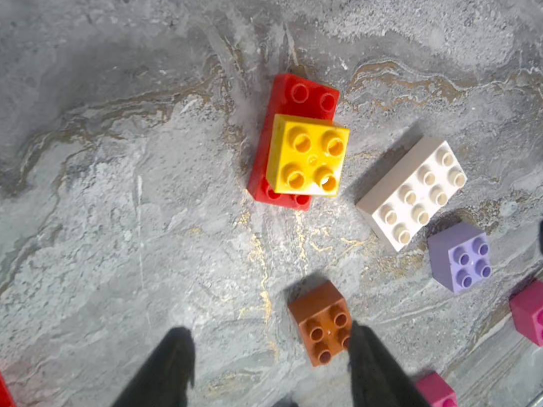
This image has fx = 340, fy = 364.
fingertips → the yellow brick seen at column 308, row 144 (inches)	3.2
the orange brick seen at column 321, row 315 separation from fingertips (inches)	4.4
